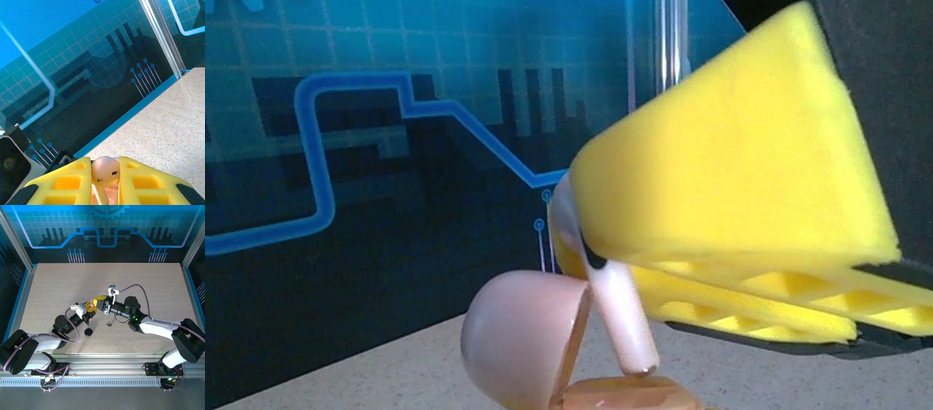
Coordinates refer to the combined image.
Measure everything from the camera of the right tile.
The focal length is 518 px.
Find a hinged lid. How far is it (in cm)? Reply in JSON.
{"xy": [520, 343], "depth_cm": 6.4}
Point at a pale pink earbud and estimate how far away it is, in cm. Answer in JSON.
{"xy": [624, 322], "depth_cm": 7.1}
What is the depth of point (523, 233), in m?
0.715
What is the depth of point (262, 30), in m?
0.459
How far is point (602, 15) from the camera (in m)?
0.750
